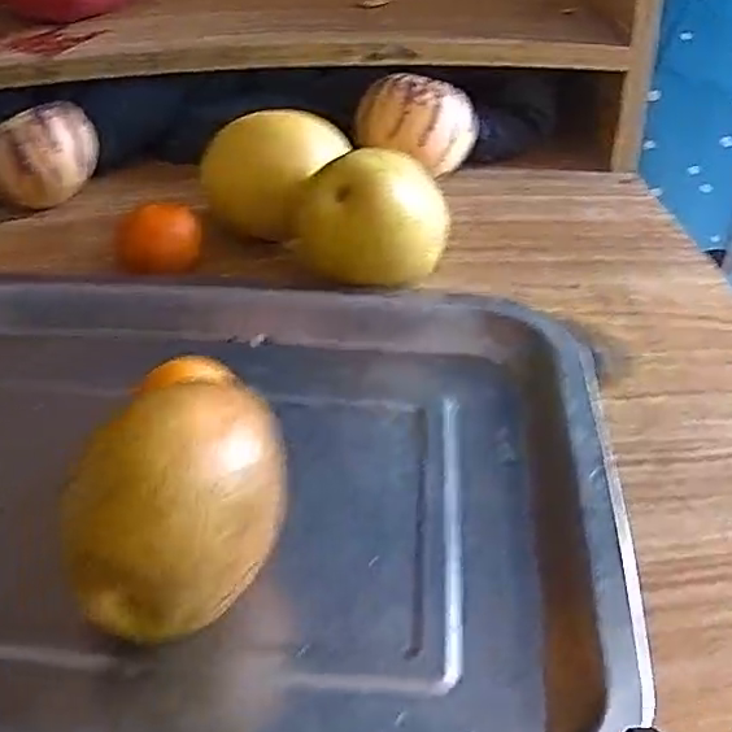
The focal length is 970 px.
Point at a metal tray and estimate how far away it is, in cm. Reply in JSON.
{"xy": [557, 544], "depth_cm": 26.0}
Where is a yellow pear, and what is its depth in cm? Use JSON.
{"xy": [370, 217], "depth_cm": 32.0}
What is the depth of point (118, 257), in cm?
36.7
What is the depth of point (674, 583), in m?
0.25
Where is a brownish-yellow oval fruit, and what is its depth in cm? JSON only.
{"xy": [174, 513], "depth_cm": 20.9}
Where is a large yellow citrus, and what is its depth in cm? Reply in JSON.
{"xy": [269, 171], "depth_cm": 36.1}
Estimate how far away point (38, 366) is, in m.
0.33
